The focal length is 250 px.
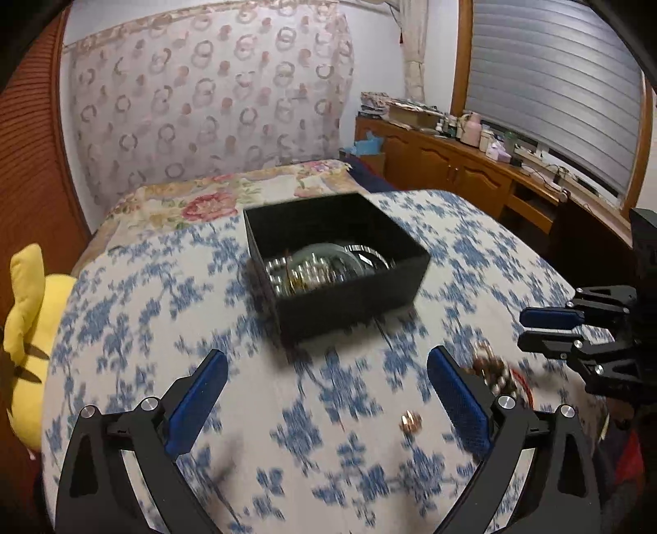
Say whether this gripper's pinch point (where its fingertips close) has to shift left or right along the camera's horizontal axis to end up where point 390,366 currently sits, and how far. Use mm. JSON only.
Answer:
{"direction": "right", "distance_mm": 48}

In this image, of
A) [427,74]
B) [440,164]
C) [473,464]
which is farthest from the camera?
[427,74]

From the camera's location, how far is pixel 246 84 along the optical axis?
1405 millimetres

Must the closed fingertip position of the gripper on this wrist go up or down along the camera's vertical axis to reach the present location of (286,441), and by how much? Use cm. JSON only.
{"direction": "down", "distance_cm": 6.7}

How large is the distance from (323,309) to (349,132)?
7.575ft

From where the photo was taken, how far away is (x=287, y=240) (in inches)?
10.50

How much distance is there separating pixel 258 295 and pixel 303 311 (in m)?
0.077

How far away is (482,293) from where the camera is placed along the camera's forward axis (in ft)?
0.797

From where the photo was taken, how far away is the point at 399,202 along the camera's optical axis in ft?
1.290

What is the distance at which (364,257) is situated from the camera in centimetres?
23.4

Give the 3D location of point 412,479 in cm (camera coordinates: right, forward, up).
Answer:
(5.3, 11.5, -12.5)

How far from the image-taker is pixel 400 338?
0.653 ft

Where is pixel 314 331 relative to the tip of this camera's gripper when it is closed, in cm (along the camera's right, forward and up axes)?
(-1.0, 5.8, -0.4)

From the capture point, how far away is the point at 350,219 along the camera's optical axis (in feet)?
0.928

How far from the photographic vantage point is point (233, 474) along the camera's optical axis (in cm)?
11.3

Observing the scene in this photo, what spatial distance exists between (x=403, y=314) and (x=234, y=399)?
0.157 metres

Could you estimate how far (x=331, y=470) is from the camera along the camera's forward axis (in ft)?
0.397

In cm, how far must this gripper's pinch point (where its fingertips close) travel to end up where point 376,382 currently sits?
6.5

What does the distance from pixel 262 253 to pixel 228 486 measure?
21.8cm

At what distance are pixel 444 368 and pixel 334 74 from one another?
2278 mm

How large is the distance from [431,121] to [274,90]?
1210mm

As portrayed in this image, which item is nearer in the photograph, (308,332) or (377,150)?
(308,332)

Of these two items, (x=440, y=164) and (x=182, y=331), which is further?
(x=440, y=164)

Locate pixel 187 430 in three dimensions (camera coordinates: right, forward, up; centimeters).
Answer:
(-4.8, 6.4, -5.1)

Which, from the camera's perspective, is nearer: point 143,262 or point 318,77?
point 143,262

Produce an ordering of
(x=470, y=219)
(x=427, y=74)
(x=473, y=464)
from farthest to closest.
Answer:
1. (x=427, y=74)
2. (x=470, y=219)
3. (x=473, y=464)

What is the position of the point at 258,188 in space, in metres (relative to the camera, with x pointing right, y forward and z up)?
(-0.328, 1.105, 0.430)
